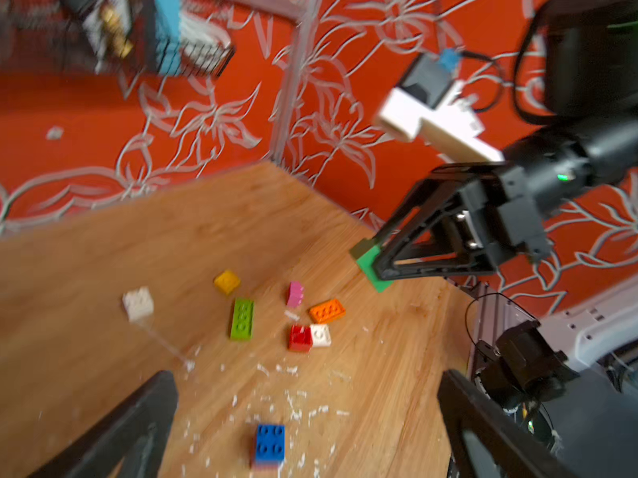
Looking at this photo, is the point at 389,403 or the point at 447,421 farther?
the point at 389,403

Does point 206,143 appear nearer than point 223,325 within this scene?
No

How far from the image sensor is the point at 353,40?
685 mm

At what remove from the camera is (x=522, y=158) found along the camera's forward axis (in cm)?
21.4

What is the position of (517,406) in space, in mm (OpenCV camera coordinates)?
(327, 260, 468)

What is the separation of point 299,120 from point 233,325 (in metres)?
0.655

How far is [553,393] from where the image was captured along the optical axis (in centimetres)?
39.5

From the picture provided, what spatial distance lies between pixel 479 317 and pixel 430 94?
0.559 meters

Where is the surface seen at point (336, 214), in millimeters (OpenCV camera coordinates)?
(48, -67, 765)

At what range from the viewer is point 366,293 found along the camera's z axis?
0.569 m

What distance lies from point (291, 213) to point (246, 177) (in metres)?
0.186

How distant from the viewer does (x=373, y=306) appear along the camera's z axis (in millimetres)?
550

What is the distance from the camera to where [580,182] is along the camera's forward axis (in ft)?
0.671

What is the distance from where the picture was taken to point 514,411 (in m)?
0.466

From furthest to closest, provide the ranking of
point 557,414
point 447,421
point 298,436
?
point 557,414 → point 298,436 → point 447,421

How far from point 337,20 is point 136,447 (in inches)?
33.62

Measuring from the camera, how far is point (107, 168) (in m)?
0.514
